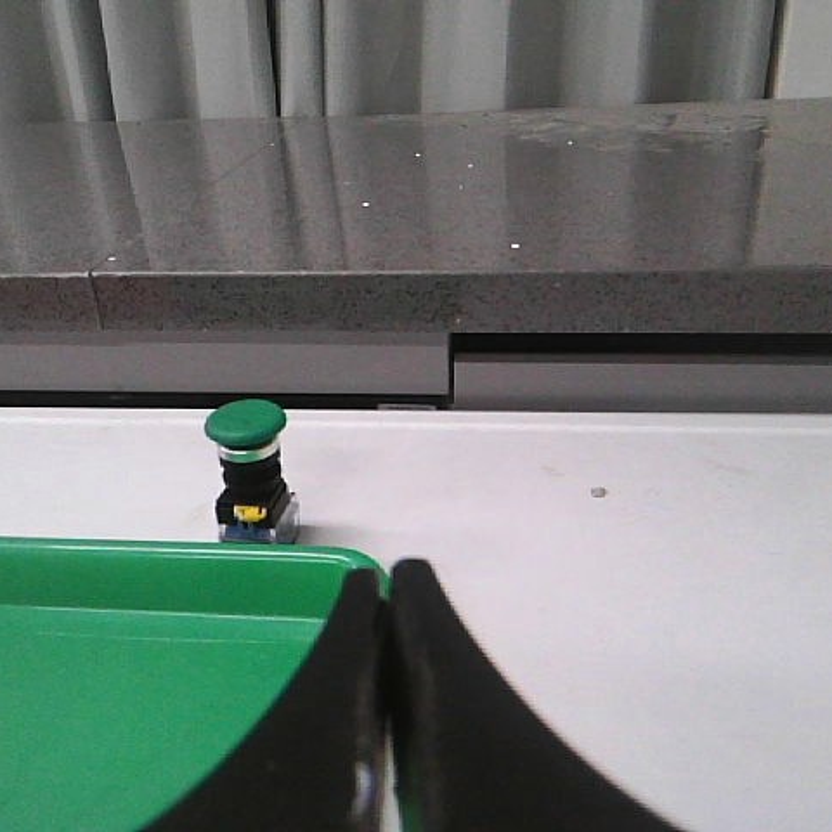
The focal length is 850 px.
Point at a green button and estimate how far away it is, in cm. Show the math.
Position in the image: (248, 423)
Edges: (207, 423), (285, 423)
Apparent size = 285 - 207 = 78 px
True size ≈ 3.6 cm
Distance = focal length * true size / apparent size = 850 * 3.6 / 78 = 39.2 cm
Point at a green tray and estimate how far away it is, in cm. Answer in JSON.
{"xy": [25, 683], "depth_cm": 35.6}
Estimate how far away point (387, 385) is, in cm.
56.8
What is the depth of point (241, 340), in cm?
56.1
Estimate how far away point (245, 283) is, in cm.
52.8
